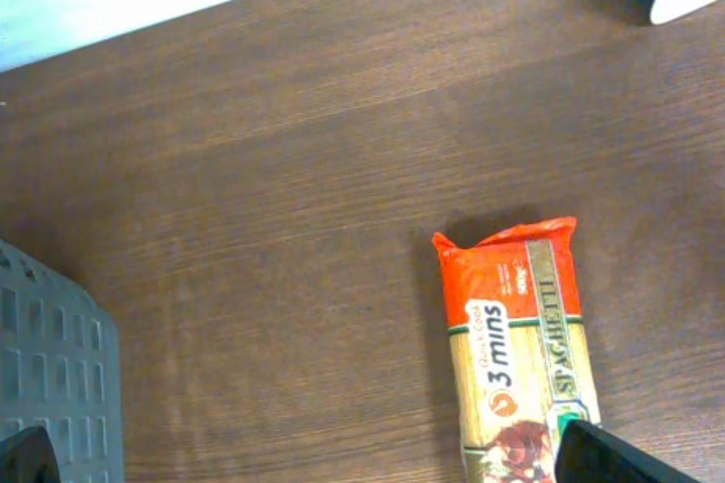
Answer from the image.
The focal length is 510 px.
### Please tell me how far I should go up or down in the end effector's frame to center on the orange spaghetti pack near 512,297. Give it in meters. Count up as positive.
-0.085

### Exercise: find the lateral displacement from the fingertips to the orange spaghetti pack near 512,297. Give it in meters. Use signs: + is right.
+0.130

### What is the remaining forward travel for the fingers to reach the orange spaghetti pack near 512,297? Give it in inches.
8.4

